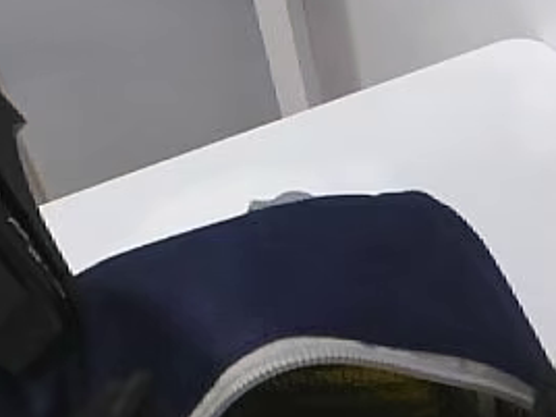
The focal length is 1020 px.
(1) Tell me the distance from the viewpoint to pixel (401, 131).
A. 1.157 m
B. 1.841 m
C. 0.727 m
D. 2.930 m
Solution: C. 0.727 m
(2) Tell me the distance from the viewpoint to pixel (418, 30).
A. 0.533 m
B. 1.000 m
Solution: B. 1.000 m
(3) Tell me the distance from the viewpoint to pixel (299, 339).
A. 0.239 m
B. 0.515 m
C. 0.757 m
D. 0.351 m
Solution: A. 0.239 m
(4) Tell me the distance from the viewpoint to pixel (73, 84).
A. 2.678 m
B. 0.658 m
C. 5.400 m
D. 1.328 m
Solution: D. 1.328 m
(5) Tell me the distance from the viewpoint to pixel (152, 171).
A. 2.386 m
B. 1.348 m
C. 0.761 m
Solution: C. 0.761 m
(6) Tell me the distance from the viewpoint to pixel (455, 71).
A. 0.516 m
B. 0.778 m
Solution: B. 0.778 m
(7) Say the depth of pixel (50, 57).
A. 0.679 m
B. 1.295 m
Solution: B. 1.295 m
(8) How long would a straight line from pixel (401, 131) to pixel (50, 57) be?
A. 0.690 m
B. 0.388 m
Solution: A. 0.690 m
